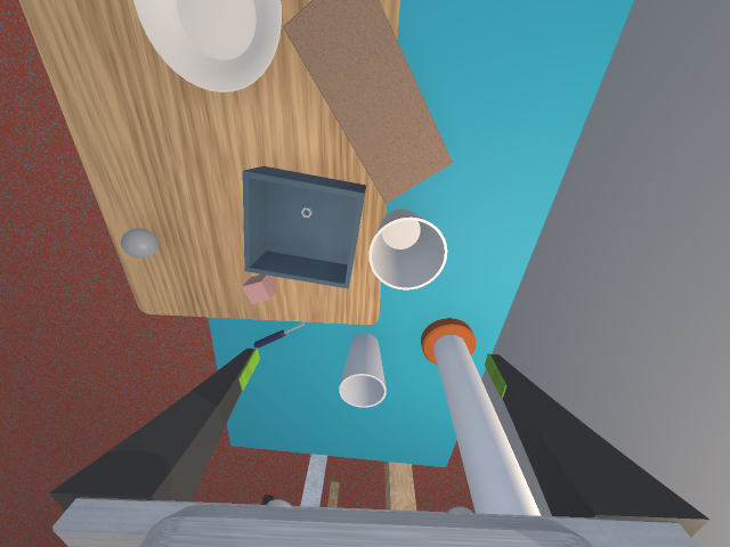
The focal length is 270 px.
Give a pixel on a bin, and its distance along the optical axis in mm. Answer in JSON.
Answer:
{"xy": [298, 235], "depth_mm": 400}

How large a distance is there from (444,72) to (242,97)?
0.786 ft

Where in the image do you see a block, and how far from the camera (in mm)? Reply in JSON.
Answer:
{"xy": [259, 288], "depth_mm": 408}

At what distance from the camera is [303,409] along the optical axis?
0.570 m

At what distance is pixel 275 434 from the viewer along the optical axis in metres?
0.609

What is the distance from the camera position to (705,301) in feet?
1.120

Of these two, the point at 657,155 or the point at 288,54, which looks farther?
the point at 657,155

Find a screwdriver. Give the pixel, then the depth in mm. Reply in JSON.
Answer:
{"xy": [274, 336], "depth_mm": 473}

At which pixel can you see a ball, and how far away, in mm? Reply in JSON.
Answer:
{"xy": [139, 243], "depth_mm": 377}

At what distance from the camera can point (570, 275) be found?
0.565 meters

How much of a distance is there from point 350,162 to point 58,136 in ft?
4.038

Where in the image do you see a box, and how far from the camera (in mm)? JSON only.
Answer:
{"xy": [370, 91], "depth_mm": 252}

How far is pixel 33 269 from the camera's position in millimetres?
1175

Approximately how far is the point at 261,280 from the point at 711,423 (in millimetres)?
592

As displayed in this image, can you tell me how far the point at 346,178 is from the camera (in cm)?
36.6

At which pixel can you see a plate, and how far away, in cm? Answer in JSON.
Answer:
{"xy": [213, 39], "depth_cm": 30.3}

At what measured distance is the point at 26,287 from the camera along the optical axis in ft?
3.993

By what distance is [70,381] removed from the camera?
1.470 m

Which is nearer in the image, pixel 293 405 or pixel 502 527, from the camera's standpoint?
pixel 502 527

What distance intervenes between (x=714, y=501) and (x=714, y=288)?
245 mm

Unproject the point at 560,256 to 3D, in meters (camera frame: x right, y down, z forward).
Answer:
(0.429, -0.036, 0.600)

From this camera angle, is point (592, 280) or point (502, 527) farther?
point (592, 280)

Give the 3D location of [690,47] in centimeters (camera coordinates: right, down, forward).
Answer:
(46.4, -32.3, 39.0)
